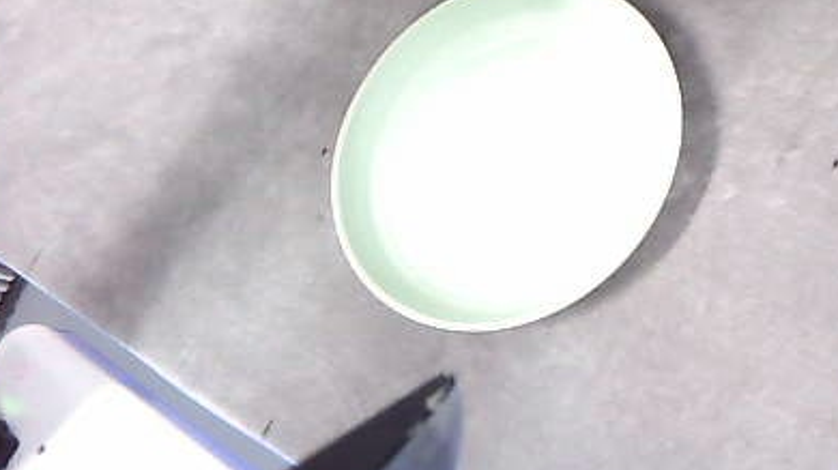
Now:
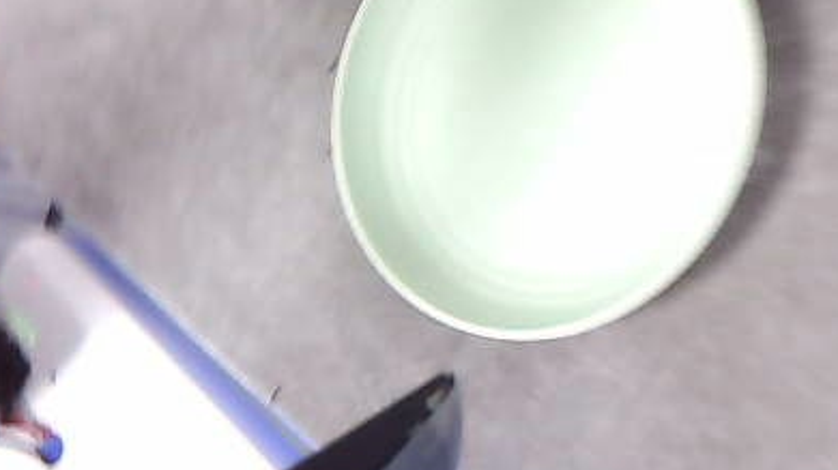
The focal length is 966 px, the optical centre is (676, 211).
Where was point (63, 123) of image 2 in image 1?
[63, 222]
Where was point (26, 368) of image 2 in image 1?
[14, 442]
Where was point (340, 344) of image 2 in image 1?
[329, 373]
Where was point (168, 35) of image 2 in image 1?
[171, 140]
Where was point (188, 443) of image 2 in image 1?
out of view
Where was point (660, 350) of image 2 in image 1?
[613, 335]
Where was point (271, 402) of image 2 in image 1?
[263, 436]
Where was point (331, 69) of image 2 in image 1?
[326, 150]
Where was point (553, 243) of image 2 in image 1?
[520, 263]
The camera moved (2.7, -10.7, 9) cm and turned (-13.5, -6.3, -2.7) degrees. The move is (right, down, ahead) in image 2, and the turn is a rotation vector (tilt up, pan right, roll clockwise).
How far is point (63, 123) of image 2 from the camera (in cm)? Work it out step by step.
Same point in image 1: (63, 222)
Lens distortion: small
Corrected for the turn = (63, 222) rotated by (13.5, 6.3, 2.7) degrees = (194, -29)
Parallax in y = -29 − 123 = -152 px
Pixels from centre = -29 − 211 = -240 px
Depth = (focal length × move down − pixels from centre × move ahead) ÷ parallax = (966 × (-10.7) − (-240) × 9) ÷ (-152) = (-10336.2 − (-2160)) ÷ (-152) = -8176.2 ÷ (-152) = 53.8 cm
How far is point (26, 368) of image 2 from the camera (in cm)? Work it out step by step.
Same point in image 1: (14, 442)
Lens distortion: small
Corrected for the turn = (14, 442) rotated by (13.5, 6.3, 2.7) degrees = (169, 177)
Parallax in y = 177 − 368 = -191 px
Pixels from centre = 177 − 211 = -34 px
Depth = (focal length × move down − pixels from centre × move ahead) ÷ parallax = (966 × (-10.7) − (-34) × 9) ÷ (-191) = (-10336.2 − (-306)) ÷ (-191) = -10030.2 ÷ (-191) = 52.5 cm
